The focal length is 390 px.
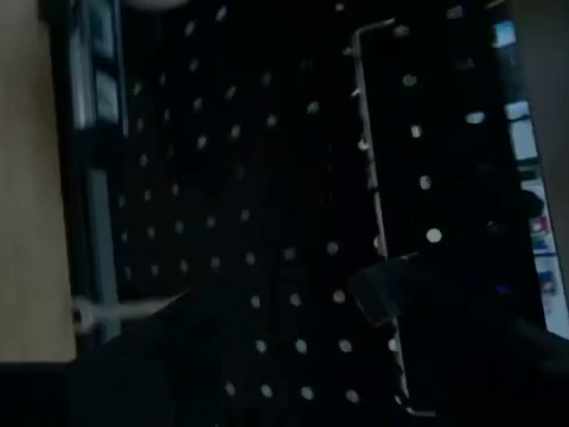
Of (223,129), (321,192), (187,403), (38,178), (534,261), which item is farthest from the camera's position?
(38,178)

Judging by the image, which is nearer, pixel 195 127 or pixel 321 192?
pixel 321 192

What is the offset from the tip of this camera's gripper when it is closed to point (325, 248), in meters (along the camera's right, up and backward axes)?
(0.017, -0.004, -0.146)

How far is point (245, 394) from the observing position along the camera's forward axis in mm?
279

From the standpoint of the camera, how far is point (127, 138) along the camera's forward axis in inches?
13.31

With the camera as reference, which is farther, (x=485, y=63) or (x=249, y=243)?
(x=249, y=243)

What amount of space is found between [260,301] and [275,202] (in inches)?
2.87

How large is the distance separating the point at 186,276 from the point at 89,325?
0.364ft

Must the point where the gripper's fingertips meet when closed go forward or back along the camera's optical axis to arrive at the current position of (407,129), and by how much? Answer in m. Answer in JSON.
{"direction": "forward", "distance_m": 0.124}

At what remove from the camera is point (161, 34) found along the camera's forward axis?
32.0cm

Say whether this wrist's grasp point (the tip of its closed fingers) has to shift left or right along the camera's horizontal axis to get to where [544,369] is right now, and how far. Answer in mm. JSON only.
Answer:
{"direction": "right", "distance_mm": 28}

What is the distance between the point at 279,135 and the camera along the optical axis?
0.272m

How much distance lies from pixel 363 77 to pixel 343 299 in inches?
5.65

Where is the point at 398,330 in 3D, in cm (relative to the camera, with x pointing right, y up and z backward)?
(6.9, -7.1, -23.1)

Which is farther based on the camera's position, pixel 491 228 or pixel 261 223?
pixel 261 223

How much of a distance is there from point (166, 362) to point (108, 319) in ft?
1.021

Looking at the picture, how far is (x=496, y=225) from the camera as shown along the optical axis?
0.696 feet

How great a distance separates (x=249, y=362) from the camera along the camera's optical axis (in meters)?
0.278

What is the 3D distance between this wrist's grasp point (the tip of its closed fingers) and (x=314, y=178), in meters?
0.156

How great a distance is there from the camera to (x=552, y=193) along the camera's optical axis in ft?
0.659

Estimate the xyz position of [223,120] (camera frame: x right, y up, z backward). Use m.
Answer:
(-0.047, 0.072, -0.294)

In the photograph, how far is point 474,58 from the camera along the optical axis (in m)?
0.219

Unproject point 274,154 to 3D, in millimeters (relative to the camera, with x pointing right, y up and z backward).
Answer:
(-7, 42, -274)

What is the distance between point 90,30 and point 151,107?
0.231ft

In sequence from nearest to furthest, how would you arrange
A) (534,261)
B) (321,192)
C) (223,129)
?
(534,261)
(321,192)
(223,129)

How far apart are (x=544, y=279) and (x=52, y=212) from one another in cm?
37.7

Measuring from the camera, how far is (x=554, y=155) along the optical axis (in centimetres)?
20.1
